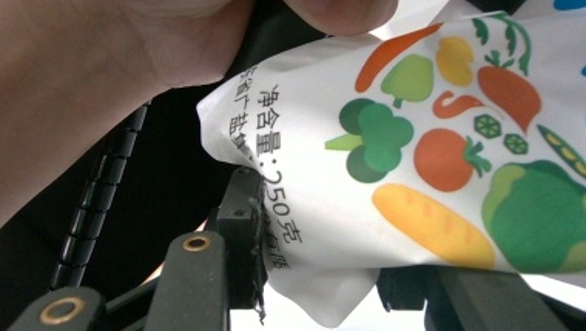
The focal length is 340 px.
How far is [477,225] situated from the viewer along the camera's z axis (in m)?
0.06

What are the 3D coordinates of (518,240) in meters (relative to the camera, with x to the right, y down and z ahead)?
(0.037, 0.012, 0.055)

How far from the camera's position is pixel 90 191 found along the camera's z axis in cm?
9.5

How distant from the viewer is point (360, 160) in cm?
6.3

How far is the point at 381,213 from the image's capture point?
6.1 centimetres

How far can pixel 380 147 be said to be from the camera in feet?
0.20

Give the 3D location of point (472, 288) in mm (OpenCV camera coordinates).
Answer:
(30, 21, 57)

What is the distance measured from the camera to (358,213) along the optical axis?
6.3 centimetres

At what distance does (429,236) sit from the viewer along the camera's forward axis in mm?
59

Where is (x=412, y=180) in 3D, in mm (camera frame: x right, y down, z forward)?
(21, 3, 59)

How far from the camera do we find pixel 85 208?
0.10 metres

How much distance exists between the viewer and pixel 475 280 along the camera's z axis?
0.191 ft
